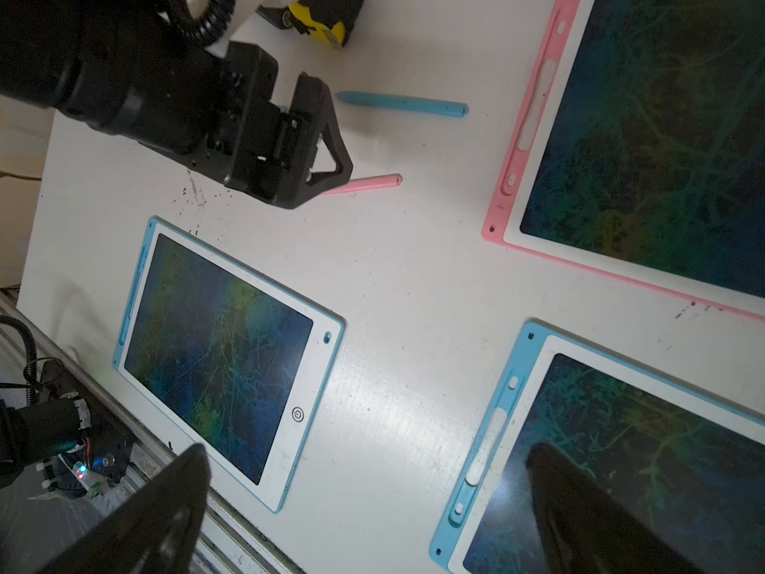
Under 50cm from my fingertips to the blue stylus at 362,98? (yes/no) Yes
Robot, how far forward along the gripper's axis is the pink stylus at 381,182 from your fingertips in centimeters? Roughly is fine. 22cm
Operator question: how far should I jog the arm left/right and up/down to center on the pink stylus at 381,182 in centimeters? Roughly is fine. 1cm right; 4cm up
